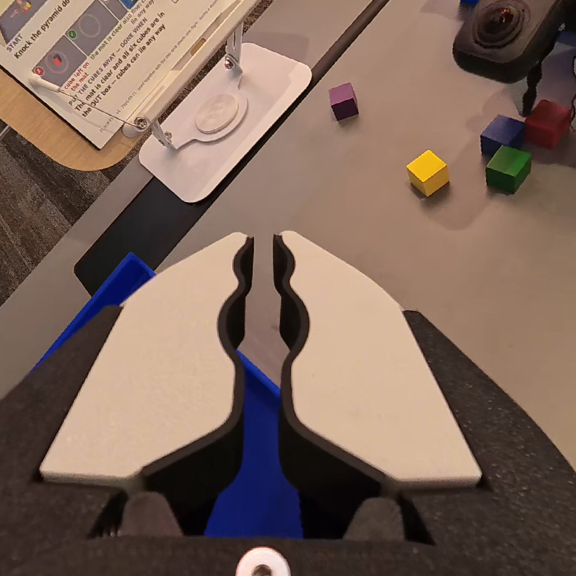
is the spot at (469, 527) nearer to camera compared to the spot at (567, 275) Yep
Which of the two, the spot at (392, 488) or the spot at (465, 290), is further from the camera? spot at (465, 290)
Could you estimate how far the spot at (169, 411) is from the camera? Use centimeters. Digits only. 7.3
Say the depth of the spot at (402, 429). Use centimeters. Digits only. 7.3
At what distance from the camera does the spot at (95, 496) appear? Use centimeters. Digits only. 6.1
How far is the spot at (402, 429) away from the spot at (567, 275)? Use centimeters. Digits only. 33.6
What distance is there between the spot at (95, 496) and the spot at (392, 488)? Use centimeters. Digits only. 4.1
